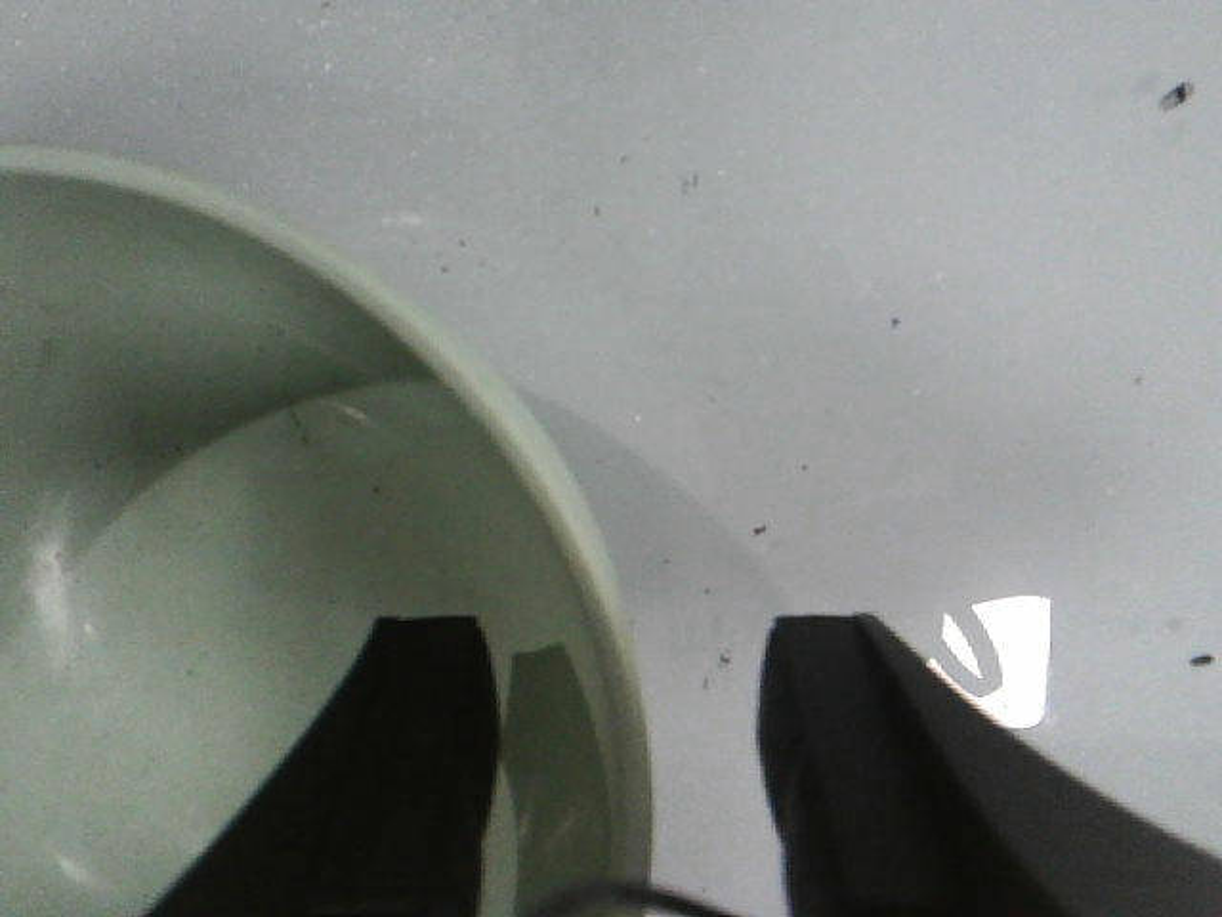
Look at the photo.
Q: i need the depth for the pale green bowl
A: 6.3 inches
